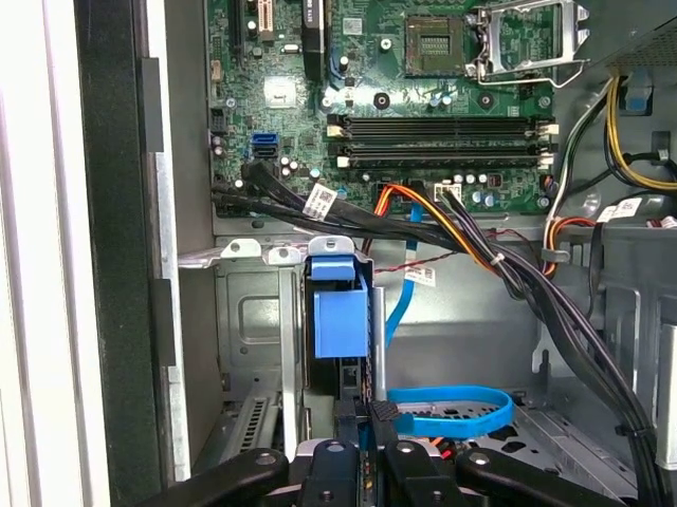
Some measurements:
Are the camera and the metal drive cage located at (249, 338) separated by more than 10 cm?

yes

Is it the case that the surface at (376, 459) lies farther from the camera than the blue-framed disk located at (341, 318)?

no

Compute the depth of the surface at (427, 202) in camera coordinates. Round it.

Estimated at 26 cm.

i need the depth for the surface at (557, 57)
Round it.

29 cm, roughly.

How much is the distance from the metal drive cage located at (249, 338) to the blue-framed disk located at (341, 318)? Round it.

About 17 cm, straight-line.

